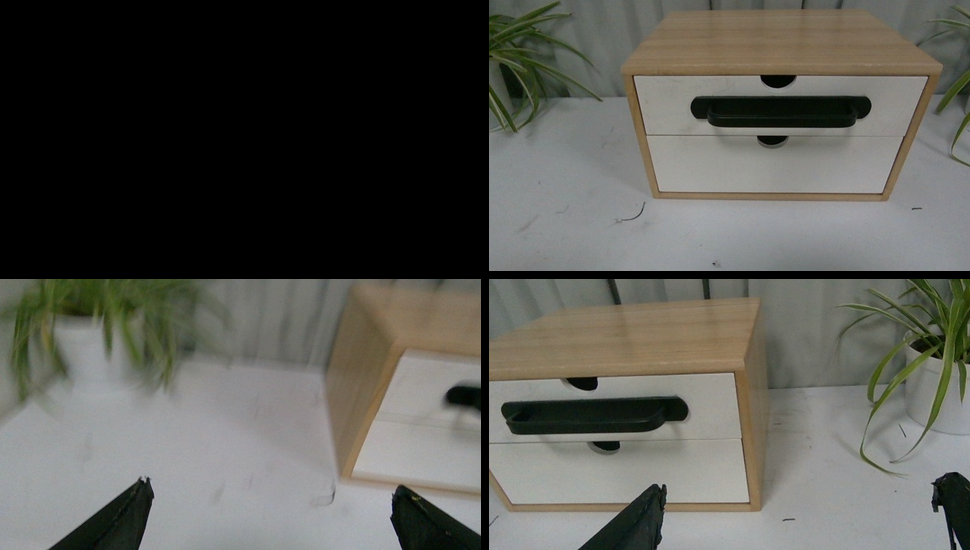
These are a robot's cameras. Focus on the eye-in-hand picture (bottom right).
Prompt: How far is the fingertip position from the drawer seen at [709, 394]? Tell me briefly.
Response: That's about 24.3 cm.

